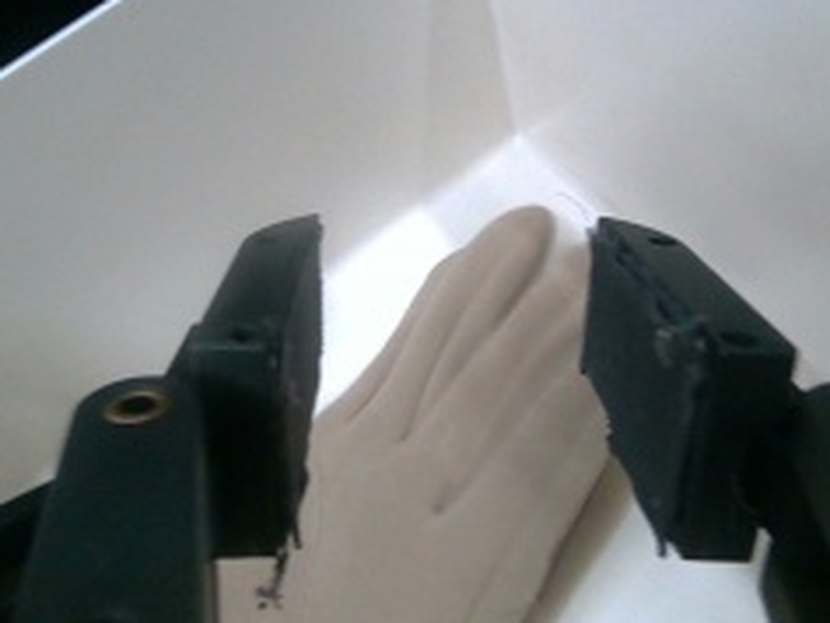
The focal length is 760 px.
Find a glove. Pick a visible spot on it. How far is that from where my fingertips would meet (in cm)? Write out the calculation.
Where the fingertips would meet: at (440, 306), depth ~ 11.2 cm
Glove: at (464, 407), depth ~ 21.9 cm
Ahead = object depth - fingertip depth = 21.9 - 11.2 = 10.7 cm
Right of the fingertips ~ 1.6 cm
Down from the fingertips ~ 3.7 cm
Distance = sqrt(ahead**2 + right**2 + down**2) = sqrt(10.7**2 + 1.6**2 + 3.7**2) = 11.4 cm
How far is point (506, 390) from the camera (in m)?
0.217
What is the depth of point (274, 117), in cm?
23.3
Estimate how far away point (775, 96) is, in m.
0.162
